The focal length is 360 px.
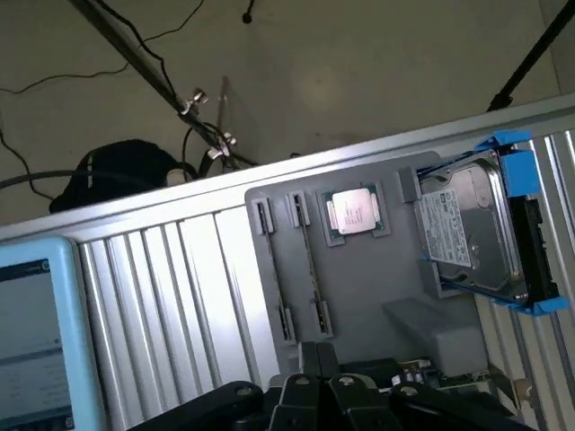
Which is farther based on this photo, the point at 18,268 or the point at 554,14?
the point at 554,14

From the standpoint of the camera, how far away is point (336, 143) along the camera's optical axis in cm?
123.0

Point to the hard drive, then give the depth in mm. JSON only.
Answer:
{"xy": [467, 224], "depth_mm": 256}

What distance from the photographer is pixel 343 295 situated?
35.8cm

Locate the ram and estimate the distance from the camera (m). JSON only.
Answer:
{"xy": [311, 266], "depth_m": 0.348}

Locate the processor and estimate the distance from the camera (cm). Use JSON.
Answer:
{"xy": [358, 213], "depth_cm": 34.8}

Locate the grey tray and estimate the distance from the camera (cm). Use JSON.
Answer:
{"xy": [359, 296], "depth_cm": 35.9}

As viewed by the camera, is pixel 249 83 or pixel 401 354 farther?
pixel 249 83

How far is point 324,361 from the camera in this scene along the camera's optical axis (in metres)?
0.128

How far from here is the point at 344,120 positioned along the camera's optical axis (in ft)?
4.046

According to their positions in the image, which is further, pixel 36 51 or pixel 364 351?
pixel 36 51

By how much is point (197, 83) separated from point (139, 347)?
1079 mm

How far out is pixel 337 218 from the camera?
348mm

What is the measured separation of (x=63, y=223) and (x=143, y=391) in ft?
0.646

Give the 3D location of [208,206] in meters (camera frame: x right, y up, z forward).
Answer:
(-0.082, 0.013, 0.372)

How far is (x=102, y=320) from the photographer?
1.208ft

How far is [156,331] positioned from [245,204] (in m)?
0.163

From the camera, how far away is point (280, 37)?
1247 millimetres

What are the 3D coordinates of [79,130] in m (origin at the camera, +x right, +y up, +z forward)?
(-0.736, 0.316, 1.243)

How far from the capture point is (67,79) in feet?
4.121

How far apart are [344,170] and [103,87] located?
1.214 m
